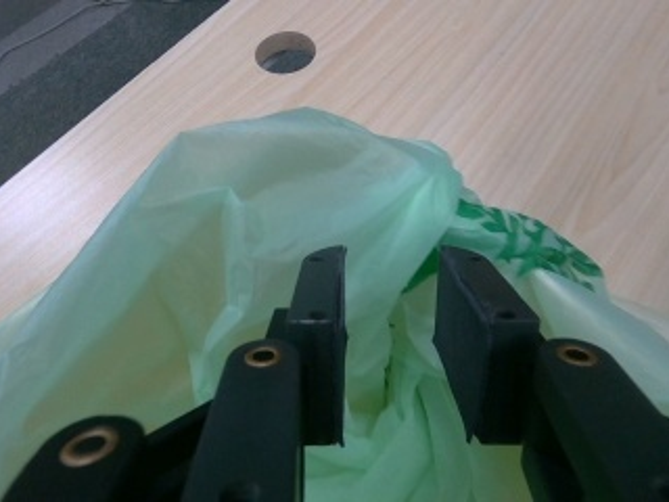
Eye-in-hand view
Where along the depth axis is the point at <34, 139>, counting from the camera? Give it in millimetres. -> 1196
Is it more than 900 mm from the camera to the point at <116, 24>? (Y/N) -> Y
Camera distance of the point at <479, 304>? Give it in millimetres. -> 79
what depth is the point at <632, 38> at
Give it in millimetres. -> 352
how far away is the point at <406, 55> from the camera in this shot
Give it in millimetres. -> 359
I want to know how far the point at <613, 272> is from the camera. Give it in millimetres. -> 264
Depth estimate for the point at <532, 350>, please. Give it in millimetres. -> 73
